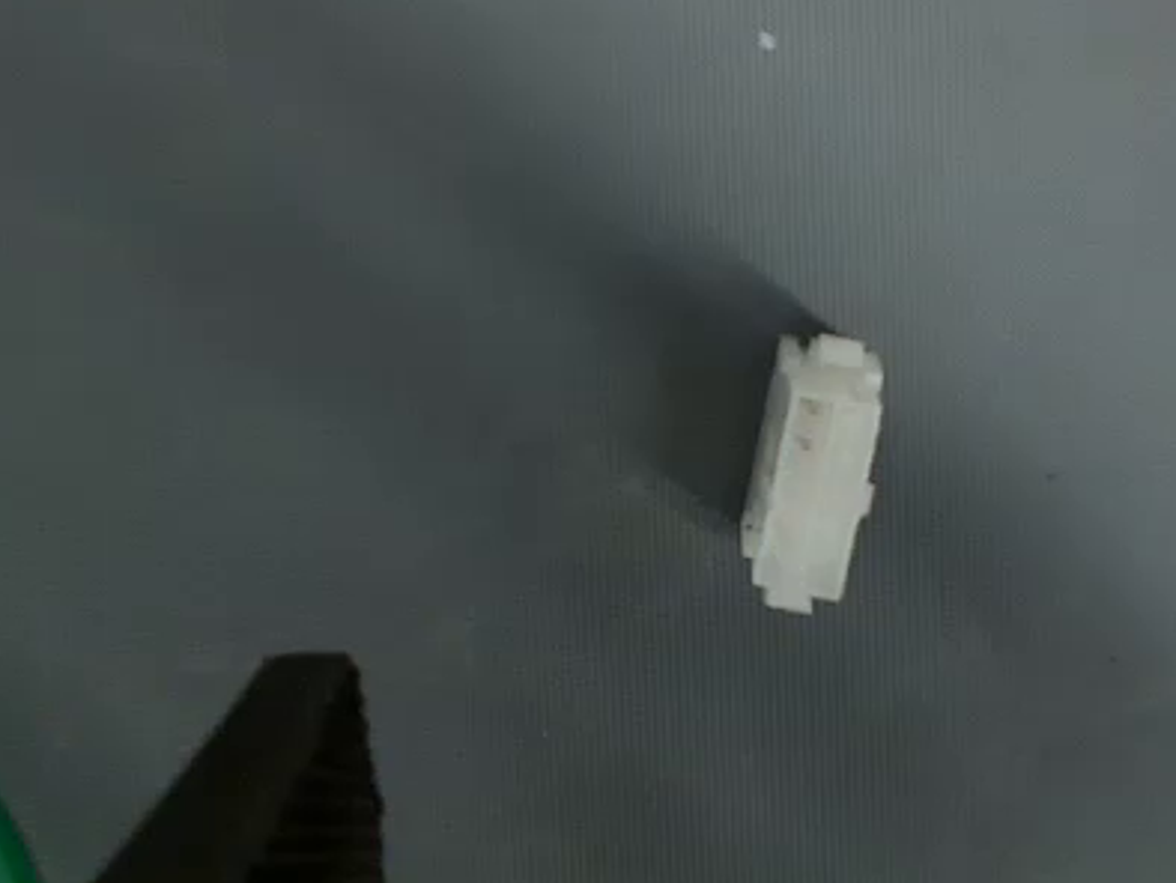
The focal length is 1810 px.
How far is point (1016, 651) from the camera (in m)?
0.223
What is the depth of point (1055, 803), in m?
0.226
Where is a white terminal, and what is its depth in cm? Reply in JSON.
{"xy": [819, 475], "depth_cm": 20.0}
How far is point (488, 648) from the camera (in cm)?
22.7
